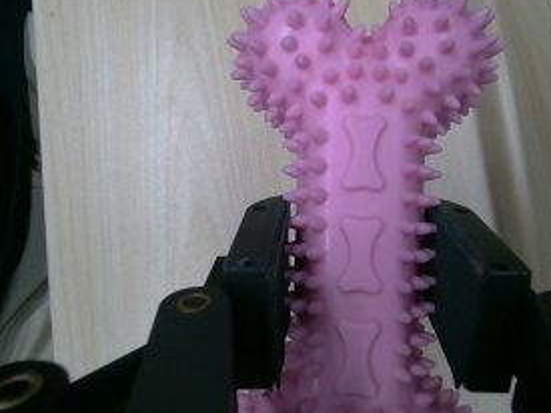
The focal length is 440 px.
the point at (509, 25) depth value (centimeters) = 18.5
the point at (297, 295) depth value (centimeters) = 7.8
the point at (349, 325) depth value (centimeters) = 7.2
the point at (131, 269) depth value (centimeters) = 19.3
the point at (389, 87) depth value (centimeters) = 7.3
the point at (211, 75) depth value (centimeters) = 19.9
